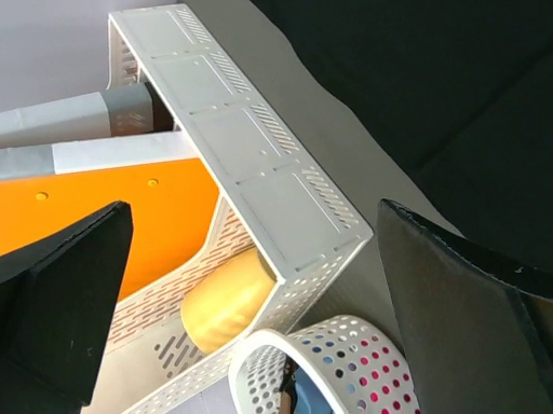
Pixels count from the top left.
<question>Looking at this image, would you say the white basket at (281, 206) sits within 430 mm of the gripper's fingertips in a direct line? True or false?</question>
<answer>true</answer>
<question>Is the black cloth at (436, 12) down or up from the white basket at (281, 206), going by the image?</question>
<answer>up</answer>
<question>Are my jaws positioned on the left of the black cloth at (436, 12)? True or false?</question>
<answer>true</answer>
